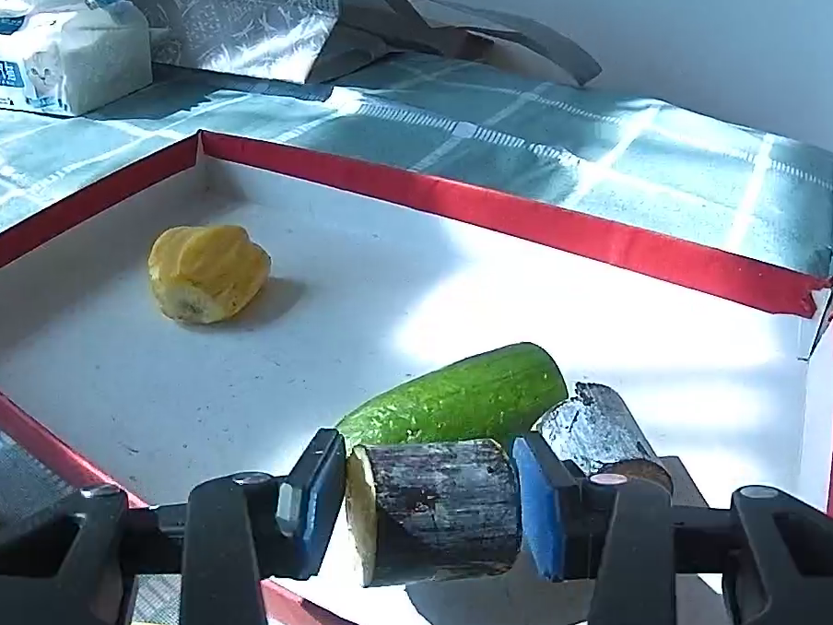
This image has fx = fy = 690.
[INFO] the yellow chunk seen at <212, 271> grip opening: 4.7 cm
